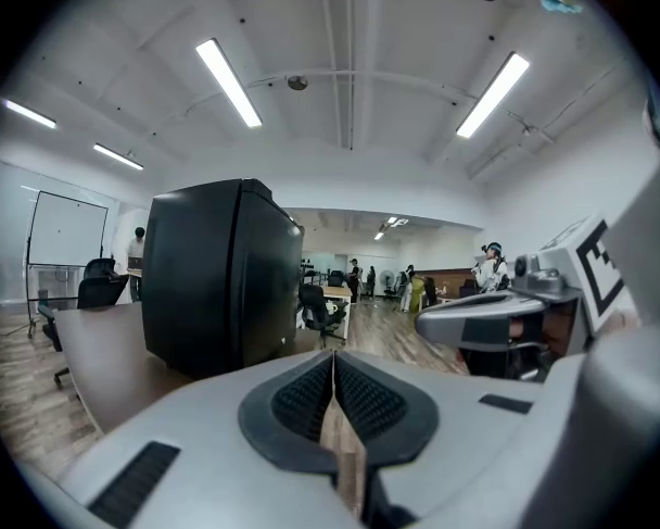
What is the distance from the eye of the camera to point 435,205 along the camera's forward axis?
273.4 centimetres

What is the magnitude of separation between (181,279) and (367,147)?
3.671m

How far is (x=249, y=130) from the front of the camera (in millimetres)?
2661

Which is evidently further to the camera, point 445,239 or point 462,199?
point 445,239

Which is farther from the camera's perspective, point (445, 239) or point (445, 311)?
point (445, 239)

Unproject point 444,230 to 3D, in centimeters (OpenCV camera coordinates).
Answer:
(332.2, -99.9, 415.0)

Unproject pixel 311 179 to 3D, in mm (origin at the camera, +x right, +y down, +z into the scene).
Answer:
(-368, -1625, 2947)

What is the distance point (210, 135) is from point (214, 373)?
4.587 m

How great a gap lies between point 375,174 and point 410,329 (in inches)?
133.13

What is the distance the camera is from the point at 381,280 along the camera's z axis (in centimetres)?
556.8

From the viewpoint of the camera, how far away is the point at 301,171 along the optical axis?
296.3 cm

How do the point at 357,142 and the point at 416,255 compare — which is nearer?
the point at 357,142

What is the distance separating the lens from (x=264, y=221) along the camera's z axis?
1.187 feet

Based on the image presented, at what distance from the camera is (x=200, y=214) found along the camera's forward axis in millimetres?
309

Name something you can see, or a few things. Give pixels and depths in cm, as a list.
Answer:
- fridge [219, 278]: 28.9 cm

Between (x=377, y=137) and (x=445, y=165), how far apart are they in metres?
1.578

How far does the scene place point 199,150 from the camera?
306.8 centimetres

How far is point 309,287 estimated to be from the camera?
2144 millimetres
